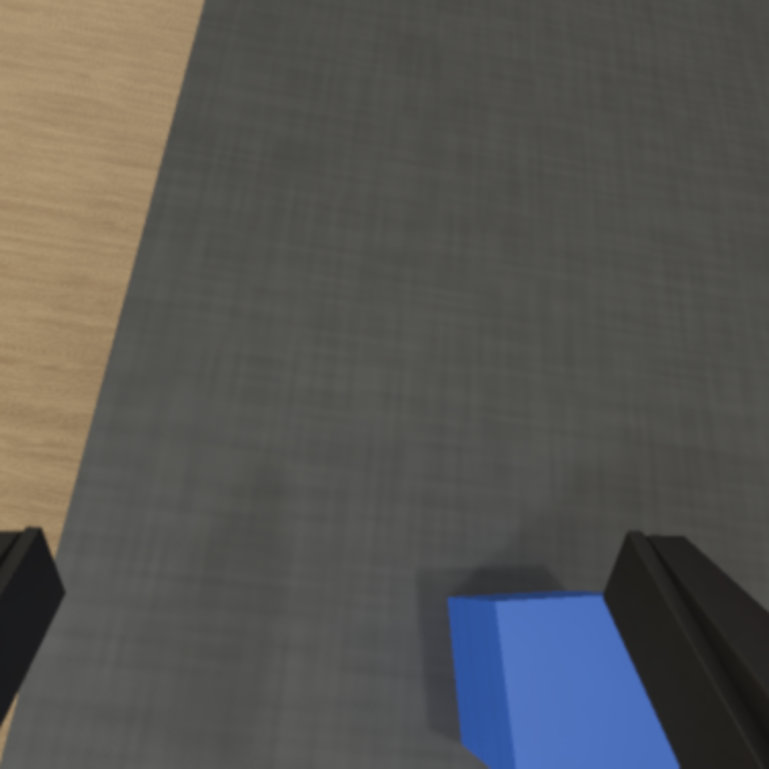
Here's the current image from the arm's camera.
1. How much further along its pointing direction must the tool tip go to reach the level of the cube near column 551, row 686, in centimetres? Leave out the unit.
4
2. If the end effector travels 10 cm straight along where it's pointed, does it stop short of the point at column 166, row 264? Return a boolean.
True
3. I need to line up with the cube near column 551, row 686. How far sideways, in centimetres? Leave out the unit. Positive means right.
6
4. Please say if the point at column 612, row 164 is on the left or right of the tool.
right
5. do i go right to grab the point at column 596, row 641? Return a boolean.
True
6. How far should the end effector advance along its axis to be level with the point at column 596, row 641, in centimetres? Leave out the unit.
5
